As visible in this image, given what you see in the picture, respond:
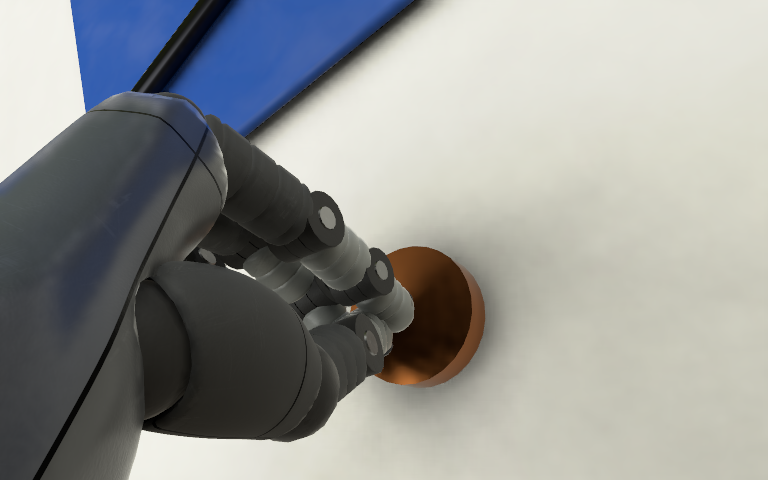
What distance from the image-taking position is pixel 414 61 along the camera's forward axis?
263mm

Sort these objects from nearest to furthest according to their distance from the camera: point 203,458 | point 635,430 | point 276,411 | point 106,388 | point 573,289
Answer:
point 106,388, point 276,411, point 635,430, point 573,289, point 203,458

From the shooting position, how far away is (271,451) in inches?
9.57

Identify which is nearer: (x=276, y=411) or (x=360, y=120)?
(x=276, y=411)

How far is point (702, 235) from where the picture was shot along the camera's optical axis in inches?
7.28

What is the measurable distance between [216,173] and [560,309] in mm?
121

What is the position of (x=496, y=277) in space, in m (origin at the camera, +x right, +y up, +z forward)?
(0.038, -0.013, 0.215)

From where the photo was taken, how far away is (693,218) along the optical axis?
188 millimetres

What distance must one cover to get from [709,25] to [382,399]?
0.165m

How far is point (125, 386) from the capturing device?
0.082 m

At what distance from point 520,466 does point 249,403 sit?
11.5cm

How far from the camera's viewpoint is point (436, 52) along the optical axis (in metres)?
0.258

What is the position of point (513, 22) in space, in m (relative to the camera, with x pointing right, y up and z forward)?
(0.050, 0.083, 0.243)

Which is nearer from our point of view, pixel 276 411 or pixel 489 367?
pixel 276 411

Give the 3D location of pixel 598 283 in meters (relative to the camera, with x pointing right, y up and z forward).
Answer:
(0.067, -0.014, 0.197)

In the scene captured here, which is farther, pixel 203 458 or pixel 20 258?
pixel 203 458

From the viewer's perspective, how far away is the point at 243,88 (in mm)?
300

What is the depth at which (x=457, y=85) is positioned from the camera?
248 millimetres

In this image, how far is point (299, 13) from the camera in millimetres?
294

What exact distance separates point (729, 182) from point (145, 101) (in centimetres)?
16.0

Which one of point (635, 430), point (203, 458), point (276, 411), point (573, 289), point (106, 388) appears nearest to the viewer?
point (106, 388)

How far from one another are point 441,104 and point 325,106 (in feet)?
0.196

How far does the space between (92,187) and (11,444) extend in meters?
0.043
